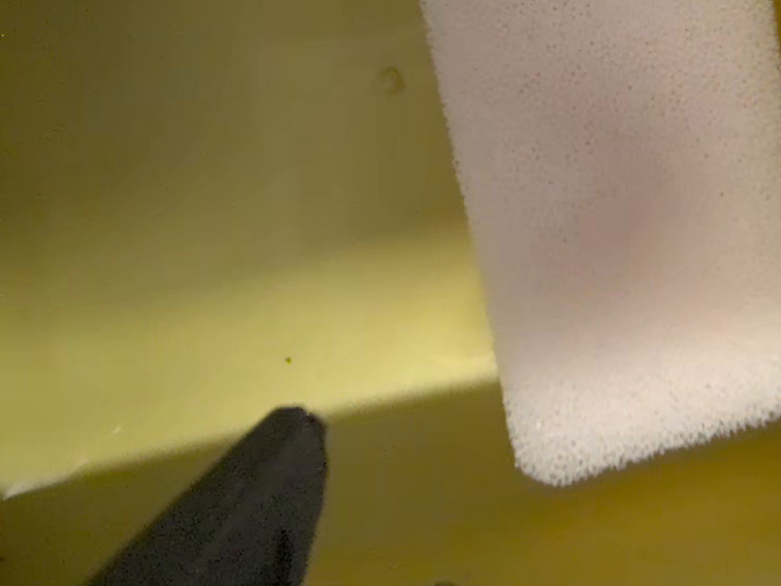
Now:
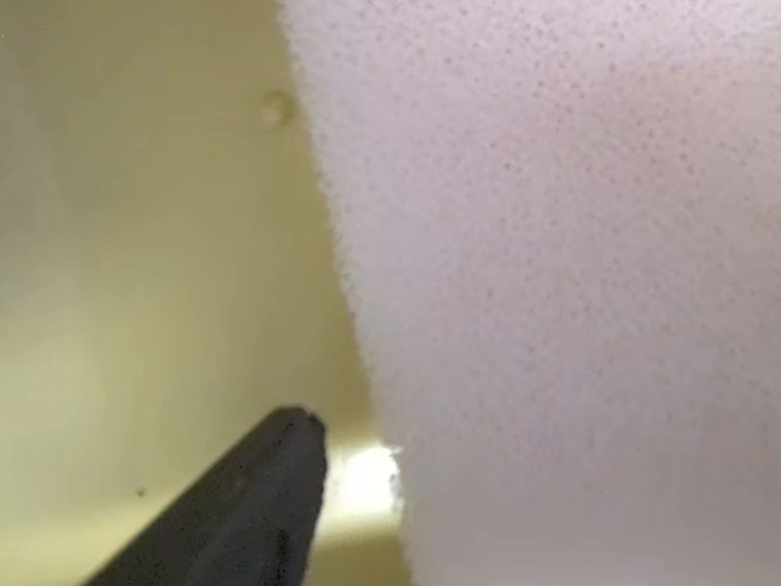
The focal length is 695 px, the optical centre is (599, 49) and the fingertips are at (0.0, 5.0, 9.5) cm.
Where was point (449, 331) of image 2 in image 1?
[532, 209]
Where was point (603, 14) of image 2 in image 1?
[621, 1]
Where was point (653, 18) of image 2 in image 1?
[652, 2]
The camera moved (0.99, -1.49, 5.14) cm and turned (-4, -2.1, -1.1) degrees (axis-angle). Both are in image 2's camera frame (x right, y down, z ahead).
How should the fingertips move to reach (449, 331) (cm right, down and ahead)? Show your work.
Same point in image 1: (532, 209)
Lens distortion: small
Corrected for the turn = (532, 209) rotated by (4, 2.1, 1.1) degrees = (556, 157)
Shift in y = 157 − 331 = -174 px
Pixels from centre = 157 − 49 = 108 px
Depth = (focal length × move down − pixels from centre × move ahead) / shift = (695 × (-1.49) − 108 × 5.14) / (-174) = (-1035.55 − 555.12) / (-174) = -1590.67 / (-174) = 9.1 cm
Right of the camera ≈ -2.0 cm
Down from the camera ≈ 3.5 cm
Offset = (right, down, depth) − fingertips = (-2.0, 3.5, 9.1) − (0.0, 5.0, 9.5) = (-2.0, -1.5, -0.4) cm
Between the fingers? maybe
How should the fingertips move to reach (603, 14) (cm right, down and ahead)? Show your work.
Same point in image 1: (621, 1)
Lens distortion: small
Corrected for the turn = (621, 1) rotated by (4, 2.1, 1.1) degrees = (648, -48)
Shift in y = -48 − 14 = -62 px
Pixels from centre = -48 − 49 = -97 px
Depth = (focal length × move down − pixels from centre × move ahead) / shift = (695 × (-1.49) − (-97) × 5.14) / (-62) = (-1035.55 − (-498.58)) / (-62) = -536.97 / (-62) = 8.7 cm
Right of the camera = (x − centre x) × depth / focal length = (603 − 599) × 8.7 / 695 = 0.1 cm
Down from the camera = (y − centre y) × depth / focal length = (14 − 49) × 8.7 / 695 = -0.4 cm
Offset = (right, down, depth) − fingertips = (0.1, -0.4, 8.7) − (0.0, 5.0, 9.5) = (0.1, -5.4, -0.8) cm
Between the fingers? no
